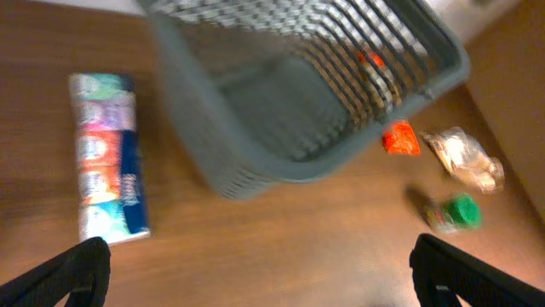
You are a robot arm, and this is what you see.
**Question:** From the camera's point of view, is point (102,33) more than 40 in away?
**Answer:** nope

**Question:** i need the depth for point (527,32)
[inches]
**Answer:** Close to 31.3 in.

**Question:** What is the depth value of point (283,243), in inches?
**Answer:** 19.3 in.

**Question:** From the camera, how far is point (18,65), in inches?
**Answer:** Roughly 18.1 in from the viewpoint.

